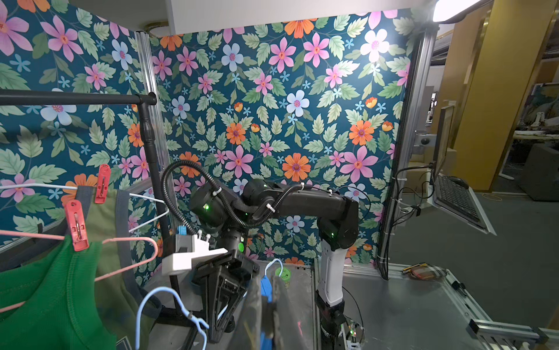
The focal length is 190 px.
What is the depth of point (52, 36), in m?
0.505
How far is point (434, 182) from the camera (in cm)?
58.8
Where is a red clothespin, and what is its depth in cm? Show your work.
Position in the image: (77, 225)
Edges: (71, 200), (81, 250)
Span in pixels = sqrt((81 - 71)^2 + (250 - 200)^2) = 51 px
True span ≈ 5.8 cm
Depth = focal length * true span / span in pixels = 190 * 5.8 / 51 = 21.6 cm
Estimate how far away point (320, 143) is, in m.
0.789
